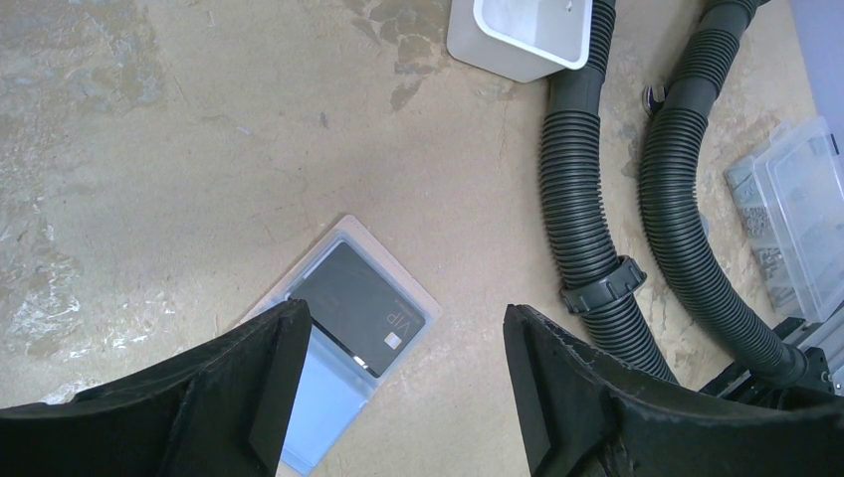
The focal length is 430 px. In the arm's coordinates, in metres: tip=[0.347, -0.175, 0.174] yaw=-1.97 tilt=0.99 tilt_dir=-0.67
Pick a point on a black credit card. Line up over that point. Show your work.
Black credit card: at (364, 315)
Spot straight below the gripper: (329, 295)
Offset right in the image ~ 0.025 m
Offset up in the image ~ -0.013 m
Image right, in the arm's axes = (cos(yaw), sin(yaw)) = (cos(-1.97), sin(-1.97)) = (-0.389, -0.921)
Image up, in the arm's axes = (-sin(yaw), cos(yaw)) = (0.921, -0.389)
Move = offset right * image right + offset up * image up = 0.025 * (-0.389, -0.921) + (-0.013) * (0.921, -0.389) = (-0.022, -0.018) m
Goal = tip + move = (0.347, -0.175) + (-0.022, -0.018) = (0.325, -0.193) m
Distance to move = sqrt((-0.022)**2 + (-0.018)**2) = 0.028 m
Lined up before the move (within 0.02 m)? 0.028 >= 0.02, so no
